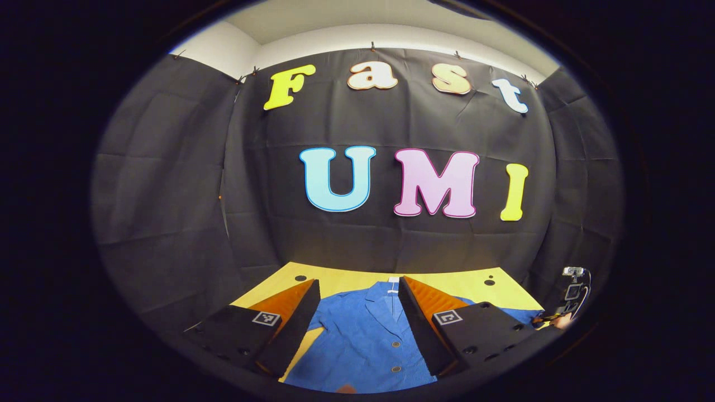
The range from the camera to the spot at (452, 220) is 69.4 centimetres.
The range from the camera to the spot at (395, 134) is 68.4 centimetres.
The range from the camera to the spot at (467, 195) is 65.4 centimetres.
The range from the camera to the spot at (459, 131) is 61.7 centimetres.
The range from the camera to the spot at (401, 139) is 68.1 centimetres.
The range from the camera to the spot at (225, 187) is 81.4 centimetres.
